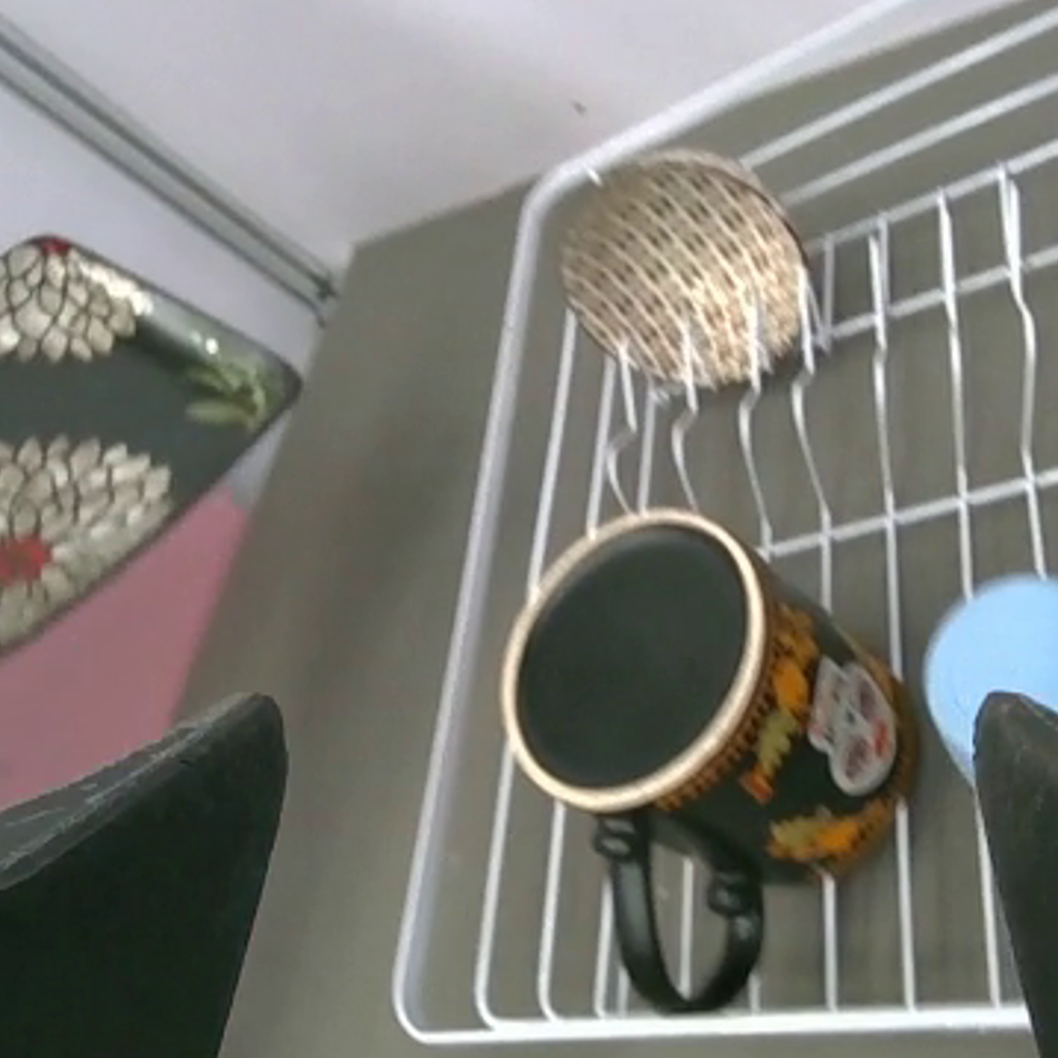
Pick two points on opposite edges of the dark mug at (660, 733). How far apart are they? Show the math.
Actual span ≈ 13.9 cm
Edge pixels: (525, 609), (818, 879)
Apparent span = √((818 − 525)² + (879 − 609)²) = 398 px
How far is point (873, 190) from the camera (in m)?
0.599
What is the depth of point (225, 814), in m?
0.127
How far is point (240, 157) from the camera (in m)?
0.874
